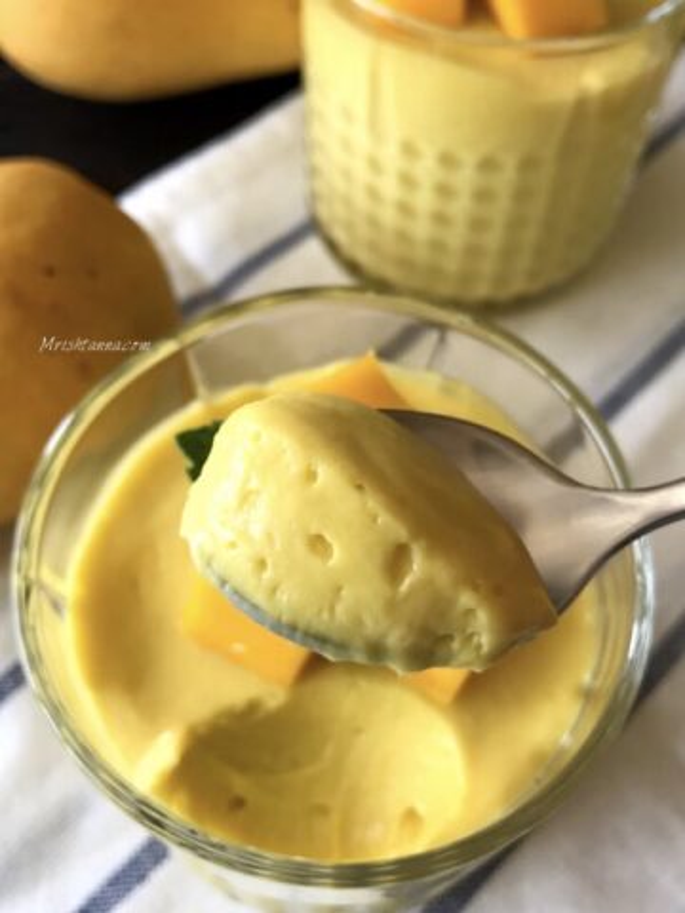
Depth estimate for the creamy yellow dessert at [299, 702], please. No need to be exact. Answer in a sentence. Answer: I'd say 23 centimetres.
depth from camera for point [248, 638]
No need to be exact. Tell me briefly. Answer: Roughly 23 centimetres.
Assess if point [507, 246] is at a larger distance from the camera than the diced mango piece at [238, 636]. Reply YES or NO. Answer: YES
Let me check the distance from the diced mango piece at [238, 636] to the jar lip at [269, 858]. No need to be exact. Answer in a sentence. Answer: I'd say 3 centimetres.
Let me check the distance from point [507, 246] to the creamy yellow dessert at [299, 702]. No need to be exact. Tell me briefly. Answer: Around 9 centimetres, point to point.
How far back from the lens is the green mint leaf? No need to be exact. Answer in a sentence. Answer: That's 23 centimetres.
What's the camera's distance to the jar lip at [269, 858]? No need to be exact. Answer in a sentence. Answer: It's 21 centimetres away.
